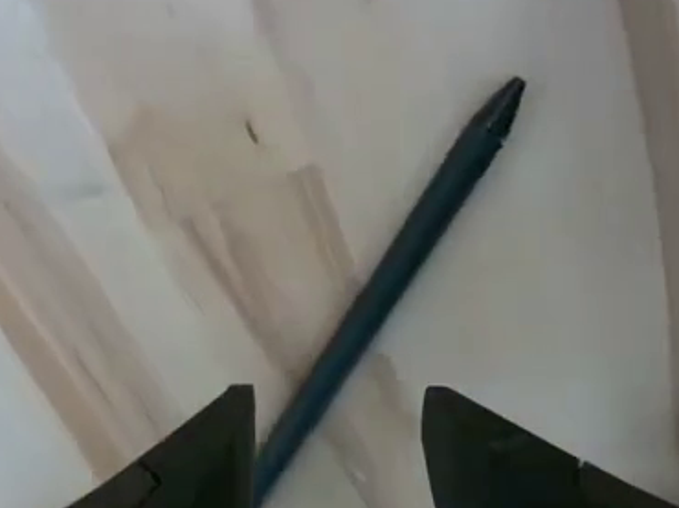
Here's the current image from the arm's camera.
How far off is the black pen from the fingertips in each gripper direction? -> Right 0.039 meters; up 0.046 meters; forward 0.057 meters
